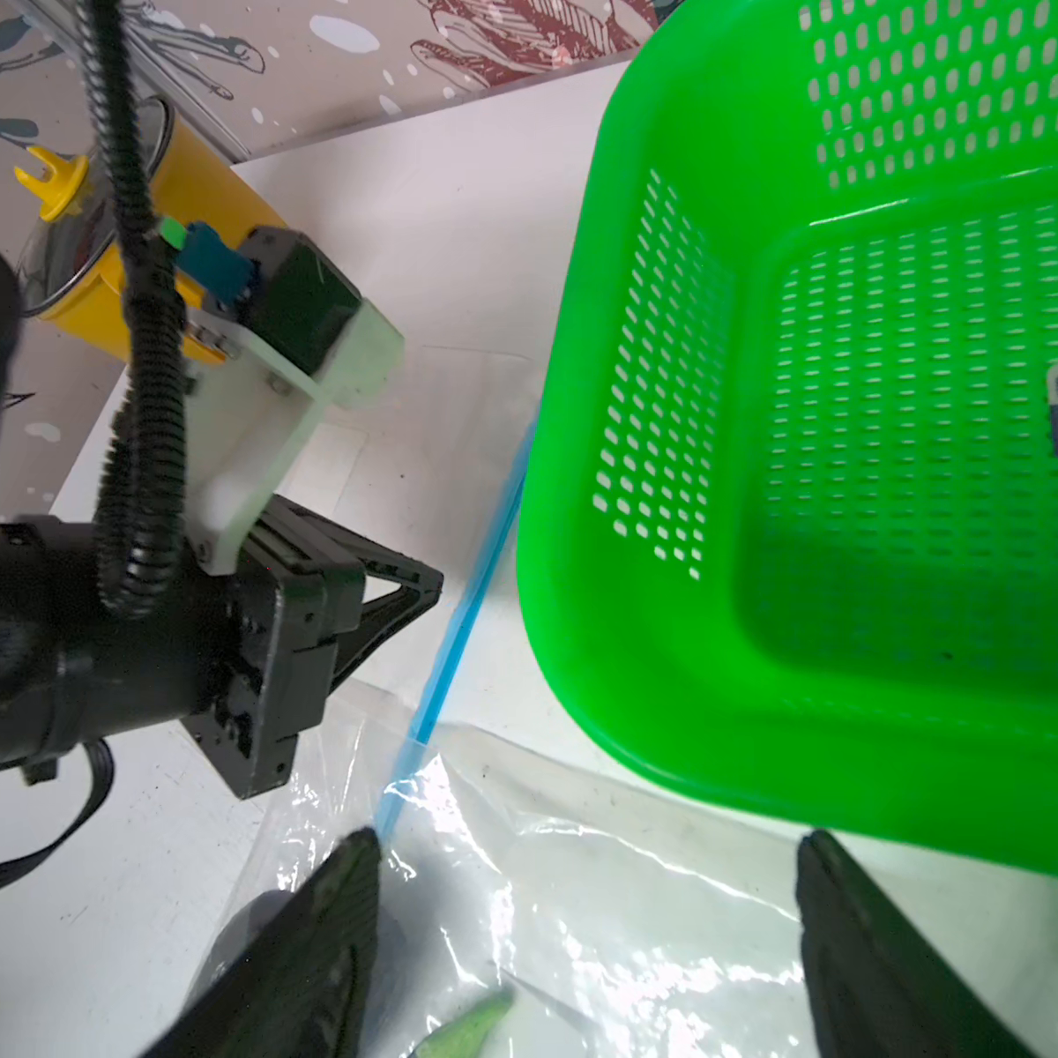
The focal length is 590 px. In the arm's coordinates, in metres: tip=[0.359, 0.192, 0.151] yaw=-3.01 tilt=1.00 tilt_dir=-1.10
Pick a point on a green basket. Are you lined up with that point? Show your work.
Green basket: pixel (882, 622)
Where the gripper would land if lowered straight down: (770, 846)
Offset right in the picture ≈ 0.048 m
Offset up in the picture ≈ 0.067 m
Picture right, in the arm's axes = (cos(yaw), sin(yaw)) = (cos(-3.01), sin(-3.01)) = (-0.991, -0.131)
Picture up, in the arm's axes = (-sin(yaw), cos(yaw)) = (0.131, -0.991)
Move = offset right * picture right + offset up * picture up = 0.048 * (-0.991, -0.131) + 0.067 * (0.131, -0.991) = (-0.039, -0.073) m
Target = tip + move = (0.359, 0.192) + (-0.039, -0.073) = (0.320, 0.119) m
Distance to move = sqrt((-0.039)^2 + (-0.073)^2) = 0.083 m
Lined up (within 0.02 m)? 0.083 >= 0.02, so no
